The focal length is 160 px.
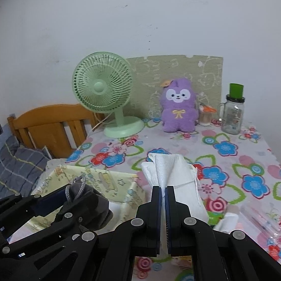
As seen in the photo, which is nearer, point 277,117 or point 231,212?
point 231,212

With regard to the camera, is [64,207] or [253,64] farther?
[253,64]

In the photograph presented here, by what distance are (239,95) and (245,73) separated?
0.173 metres

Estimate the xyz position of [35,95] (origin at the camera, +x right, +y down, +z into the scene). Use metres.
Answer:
(-0.692, -0.297, 0.815)

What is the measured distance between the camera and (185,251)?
6.0 centimetres

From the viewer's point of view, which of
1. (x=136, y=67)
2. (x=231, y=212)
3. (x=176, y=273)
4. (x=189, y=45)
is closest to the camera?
(x=176, y=273)

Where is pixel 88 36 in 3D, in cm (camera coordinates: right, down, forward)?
(-25.5, -48.4, 58.2)

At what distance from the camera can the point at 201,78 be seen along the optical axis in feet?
1.891

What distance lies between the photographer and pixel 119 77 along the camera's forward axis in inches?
17.72

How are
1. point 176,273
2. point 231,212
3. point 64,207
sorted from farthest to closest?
1. point 231,212
2. point 176,273
3. point 64,207

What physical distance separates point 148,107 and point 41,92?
0.680 meters

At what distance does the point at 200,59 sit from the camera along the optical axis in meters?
0.537

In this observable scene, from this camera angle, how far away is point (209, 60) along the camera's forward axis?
0.527 meters

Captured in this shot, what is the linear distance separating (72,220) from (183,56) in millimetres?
642

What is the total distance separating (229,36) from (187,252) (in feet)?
2.282

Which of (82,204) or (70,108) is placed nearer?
(82,204)

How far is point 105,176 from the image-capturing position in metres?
0.279

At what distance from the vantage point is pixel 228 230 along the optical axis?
0.195 metres

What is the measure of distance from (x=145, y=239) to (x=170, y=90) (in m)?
0.571

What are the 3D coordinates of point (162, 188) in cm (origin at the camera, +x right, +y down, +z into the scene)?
(1.8, 4.0, 12.5)

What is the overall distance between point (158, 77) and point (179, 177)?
1.885 feet

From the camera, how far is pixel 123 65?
17.26 inches

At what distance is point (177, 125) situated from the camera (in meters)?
0.555
